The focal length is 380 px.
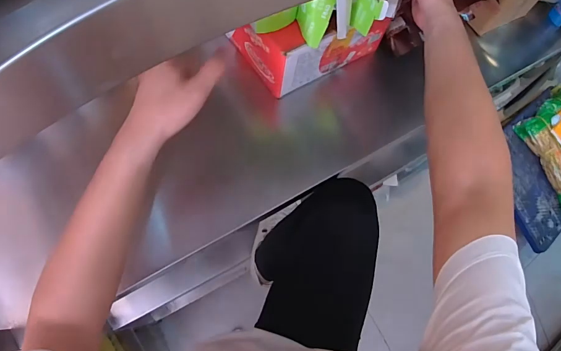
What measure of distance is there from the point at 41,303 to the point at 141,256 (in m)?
0.268

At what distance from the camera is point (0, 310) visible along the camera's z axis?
44.9cm

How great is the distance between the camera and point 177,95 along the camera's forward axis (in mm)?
356

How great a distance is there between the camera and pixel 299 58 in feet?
1.684

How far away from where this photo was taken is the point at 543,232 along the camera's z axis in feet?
5.115

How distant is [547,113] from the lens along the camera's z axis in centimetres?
167.9

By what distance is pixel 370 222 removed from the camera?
1.806ft

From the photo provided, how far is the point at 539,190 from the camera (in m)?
1.588

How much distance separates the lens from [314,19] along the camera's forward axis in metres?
0.454

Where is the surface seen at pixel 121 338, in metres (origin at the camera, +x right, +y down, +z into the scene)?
(-0.596, 0.606, 1.245)

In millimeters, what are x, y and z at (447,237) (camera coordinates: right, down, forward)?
(157, 54, 329)

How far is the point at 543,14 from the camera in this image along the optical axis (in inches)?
31.82

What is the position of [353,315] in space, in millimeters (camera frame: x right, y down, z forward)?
(121, 222, 575)
